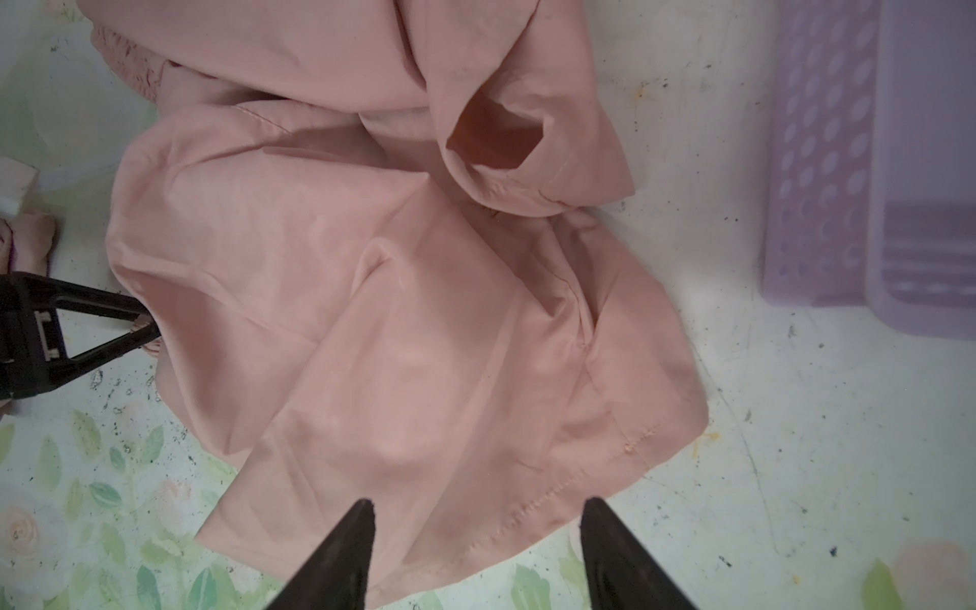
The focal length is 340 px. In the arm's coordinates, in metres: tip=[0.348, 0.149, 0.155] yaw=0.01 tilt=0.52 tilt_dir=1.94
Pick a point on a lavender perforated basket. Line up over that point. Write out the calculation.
Lavender perforated basket: pixel (824, 158)
Where the gripper would land: (512, 418)
Error right in the picture ≈ 0.152 m
Error up in the picture ≈ 0.125 m
Picture right, in the arm's axes = (cos(yaw), sin(yaw)) = (cos(0.01), sin(0.01)) = (1.000, 0.010)
Picture up, in the arm's axes = (-sin(yaw), cos(yaw)) = (-0.010, 1.000)
Move = error right * picture right + error up * picture up = 0.152 * (1.000, 0.010) + 0.125 * (-0.010, 1.000) = (0.151, 0.127) m
Target = tip + move = (0.348, 0.149) + (0.151, 0.127) = (0.499, 0.276) m
Length of the move = sqrt(0.151^2 + 0.127^2) = 0.197 m
Lined up already (within 0.02 m)? 0.197 >= 0.02, so no
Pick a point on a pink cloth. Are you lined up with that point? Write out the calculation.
Pink cloth: pixel (423, 316)
Where the gripper would land: (512, 418)
Error right in the picture ≈ -0.037 m
Error up in the picture ≈ 0.054 m
Picture right, in the arm's axes = (cos(yaw), sin(yaw)) = (cos(0.01), sin(0.01)) = (1.000, 0.010)
Picture up, in the arm's axes = (-sin(yaw), cos(yaw)) = (-0.010, 1.000)
Move = error right * picture right + error up * picture up = -0.037 * (1.000, 0.010) + 0.054 * (-0.010, 1.000) = (-0.038, 0.054) m
Target = tip + move = (0.348, 0.149) + (-0.038, 0.054) = (0.310, 0.203) m
Length of the move = sqrt((-0.038)^2 + 0.054^2) = 0.066 m
Lined up (within 0.02 m)? 0.066 >= 0.02, so no
